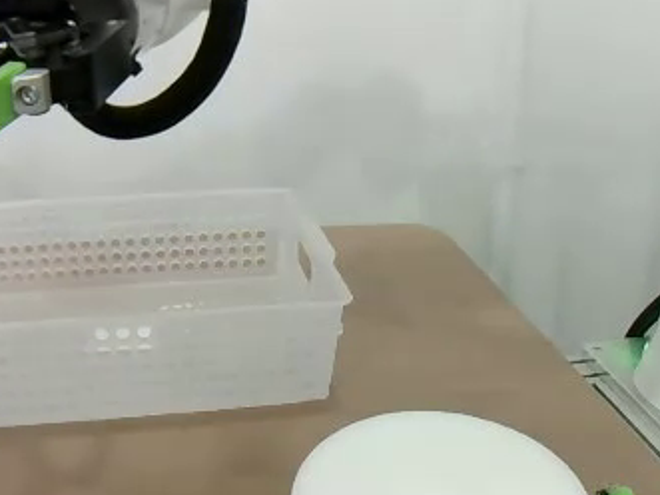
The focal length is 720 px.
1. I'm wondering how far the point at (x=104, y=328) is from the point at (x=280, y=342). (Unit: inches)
3.9 in
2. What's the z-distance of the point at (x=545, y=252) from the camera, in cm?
171.4 cm
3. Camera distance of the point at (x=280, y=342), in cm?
40.5 cm
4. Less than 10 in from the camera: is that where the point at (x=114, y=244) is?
no
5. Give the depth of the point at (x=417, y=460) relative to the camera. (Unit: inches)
4.7 in
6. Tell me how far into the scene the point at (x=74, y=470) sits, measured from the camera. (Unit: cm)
35.6 cm
